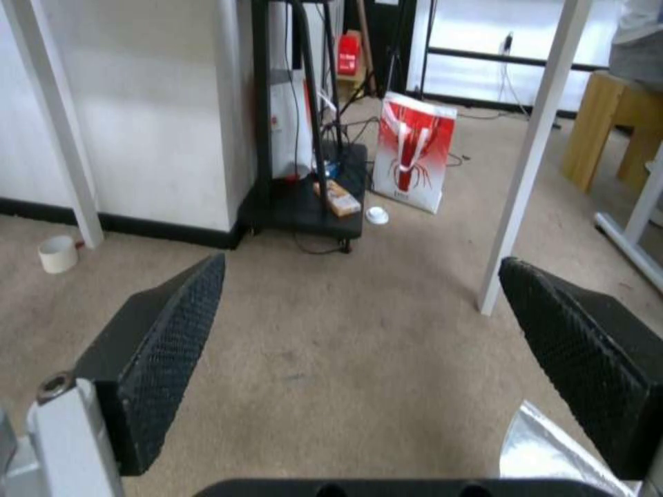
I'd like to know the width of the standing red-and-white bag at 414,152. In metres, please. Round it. 0.3 m
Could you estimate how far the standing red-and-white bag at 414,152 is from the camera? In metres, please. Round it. 1.3 m
